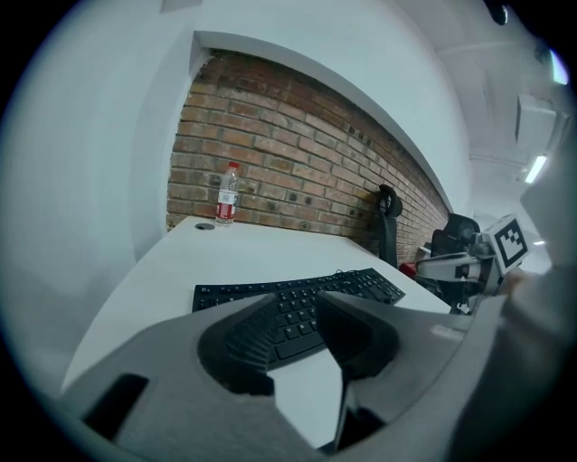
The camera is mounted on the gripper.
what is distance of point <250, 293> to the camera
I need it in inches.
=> about 7.6 in
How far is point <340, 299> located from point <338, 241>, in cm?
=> about 59.3 cm
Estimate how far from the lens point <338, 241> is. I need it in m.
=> about 0.631 m
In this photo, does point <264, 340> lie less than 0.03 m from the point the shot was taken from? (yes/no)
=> no
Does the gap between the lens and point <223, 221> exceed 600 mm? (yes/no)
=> no
